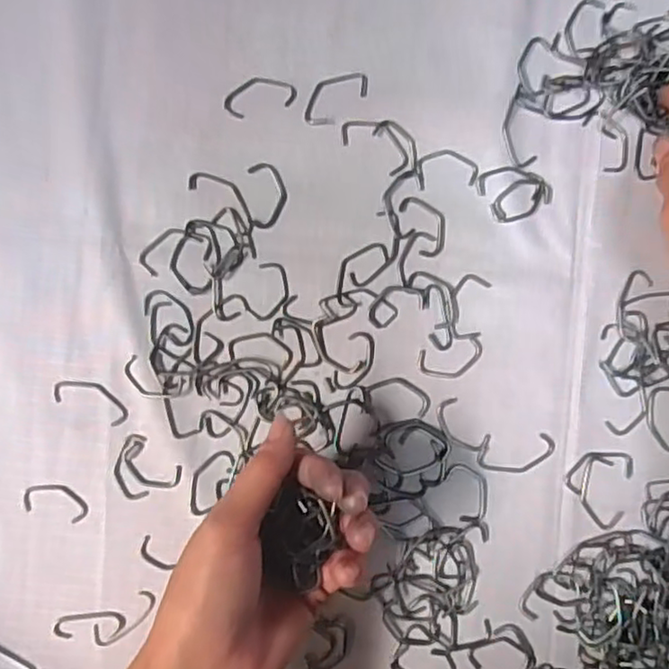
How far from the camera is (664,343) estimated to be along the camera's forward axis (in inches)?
13.74

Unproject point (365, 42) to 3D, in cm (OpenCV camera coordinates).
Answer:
(1.7, -15.6, 34.8)

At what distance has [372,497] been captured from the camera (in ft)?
1.148

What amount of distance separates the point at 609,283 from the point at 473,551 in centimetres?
16.3

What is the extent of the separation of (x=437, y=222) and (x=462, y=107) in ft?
0.204

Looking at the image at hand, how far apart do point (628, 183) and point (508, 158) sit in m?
0.067

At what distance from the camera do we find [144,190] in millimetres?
350

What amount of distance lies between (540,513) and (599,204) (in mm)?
171

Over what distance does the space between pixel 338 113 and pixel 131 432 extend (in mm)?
205

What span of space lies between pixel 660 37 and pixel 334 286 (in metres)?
0.217

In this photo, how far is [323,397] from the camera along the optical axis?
1.152 ft

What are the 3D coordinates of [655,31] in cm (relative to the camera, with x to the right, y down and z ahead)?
(17.0, -16.1, 34.3)

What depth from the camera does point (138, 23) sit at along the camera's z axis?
0.348 meters

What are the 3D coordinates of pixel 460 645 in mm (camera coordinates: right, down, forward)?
(69, 168, 351)

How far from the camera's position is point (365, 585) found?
0.350m

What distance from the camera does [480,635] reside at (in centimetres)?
35.0

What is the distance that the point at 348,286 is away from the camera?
35.1 centimetres

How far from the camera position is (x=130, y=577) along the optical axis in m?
0.352
